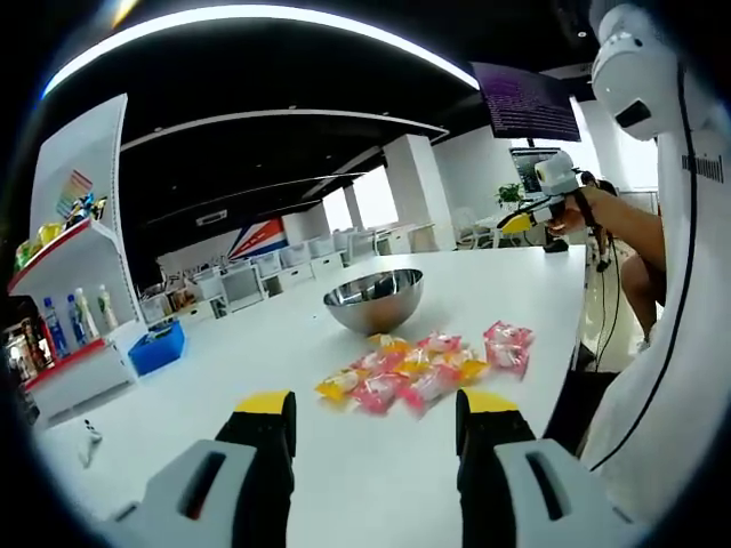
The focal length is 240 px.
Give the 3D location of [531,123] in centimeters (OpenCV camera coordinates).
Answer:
(66.5, -65.2, 69.8)

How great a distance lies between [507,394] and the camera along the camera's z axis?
21.1cm

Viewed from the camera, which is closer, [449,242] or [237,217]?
[449,242]

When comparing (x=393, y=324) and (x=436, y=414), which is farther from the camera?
(x=393, y=324)

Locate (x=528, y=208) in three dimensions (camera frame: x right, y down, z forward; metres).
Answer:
(0.283, -0.128, 0.365)

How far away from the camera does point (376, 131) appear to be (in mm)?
3852

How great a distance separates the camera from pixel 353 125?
340.2 cm

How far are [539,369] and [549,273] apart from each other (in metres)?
0.371

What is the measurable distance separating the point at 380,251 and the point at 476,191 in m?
2.752

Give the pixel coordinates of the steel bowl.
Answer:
(374, 299)

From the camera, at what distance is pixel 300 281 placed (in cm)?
255.6

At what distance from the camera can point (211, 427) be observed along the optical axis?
0.808ft

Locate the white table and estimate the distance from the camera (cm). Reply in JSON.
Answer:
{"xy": [205, 388], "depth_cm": 36.1}

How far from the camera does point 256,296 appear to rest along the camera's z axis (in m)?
2.262

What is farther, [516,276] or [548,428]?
[516,276]

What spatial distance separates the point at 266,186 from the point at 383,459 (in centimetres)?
547.1

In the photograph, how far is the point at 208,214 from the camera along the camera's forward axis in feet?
15.573

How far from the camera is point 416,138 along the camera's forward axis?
4.093 m

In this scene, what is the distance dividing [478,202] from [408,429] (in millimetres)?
5113
